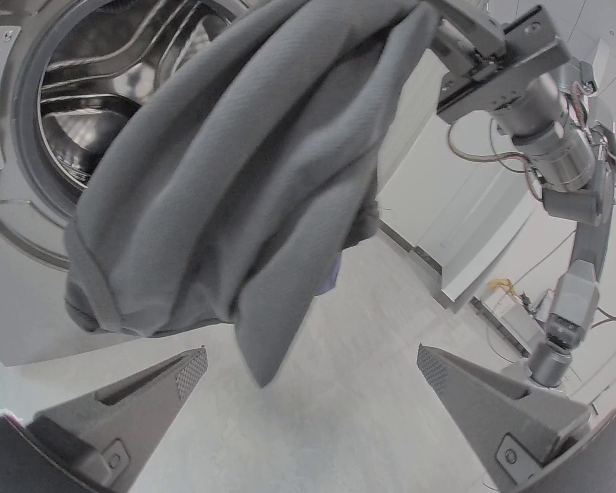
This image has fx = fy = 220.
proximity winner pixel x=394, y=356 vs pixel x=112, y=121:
Pixel x=112, y=121.
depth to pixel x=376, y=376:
27.8 inches.
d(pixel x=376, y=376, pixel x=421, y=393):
9.4 inches.
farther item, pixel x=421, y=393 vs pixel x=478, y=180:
Pixel x=478, y=180.
